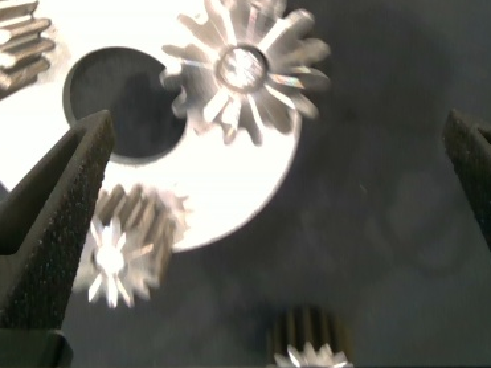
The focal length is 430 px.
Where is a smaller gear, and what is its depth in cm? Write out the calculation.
Pixel: (134, 228)
Edges: (113, 308), (147, 189)
Size in the image = √((147 - 113)² + (308 - 189)²) = 124 px
Physical size ≈ 5.0 cm
Depth = focal length × physical size / size in the image = 430 × 5.0 / 124 = 17.3 cm
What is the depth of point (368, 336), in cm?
21.9
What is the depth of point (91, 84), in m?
0.174
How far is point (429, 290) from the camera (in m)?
0.205
